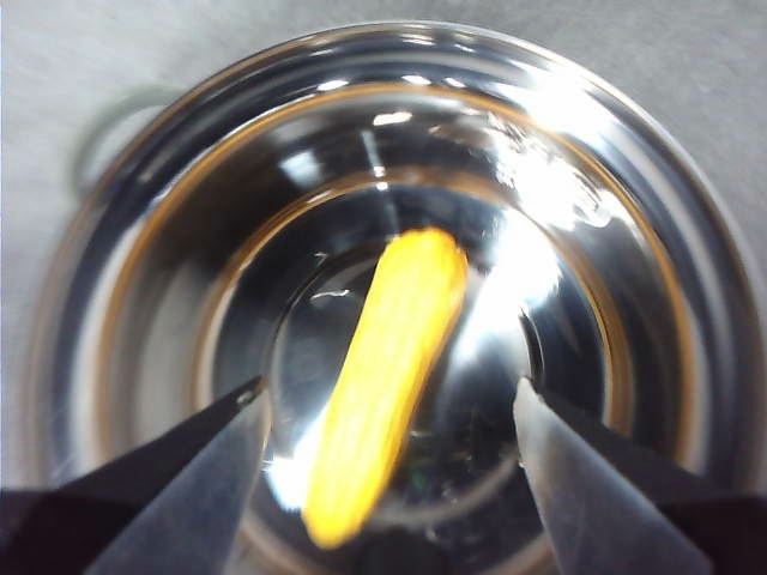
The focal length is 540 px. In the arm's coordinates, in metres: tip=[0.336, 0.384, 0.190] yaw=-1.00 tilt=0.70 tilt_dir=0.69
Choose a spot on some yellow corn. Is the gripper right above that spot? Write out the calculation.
Yellow corn: at (408, 301)
Going straight down, the gripper lands at: (410, 419)
Error right in the picture ~ -0.001 m
Error up in the picture ~ 0.045 m
Picture right, in the arm's axes = (cos(yaw), sin(yaw)) = (cos(-1.00), sin(-1.00)) = (0.540, -0.841)
Picture up, in the arm's axes = (-sin(yaw), cos(yaw)) = (0.841, 0.540)
Move = error right * picture right + error up * picture up = -0.001 * (0.540, -0.841) + 0.045 * (0.841, 0.540) = (0.037, 0.025) m
Goal = tip + move = (0.336, 0.384) + (0.037, 0.025) = (0.373, 0.409) m
Length of the move = sqrt(0.037**2 + 0.025**2) = 0.045 m
Lined up (within 0.02 m)? 0.045 >= 0.02, so no
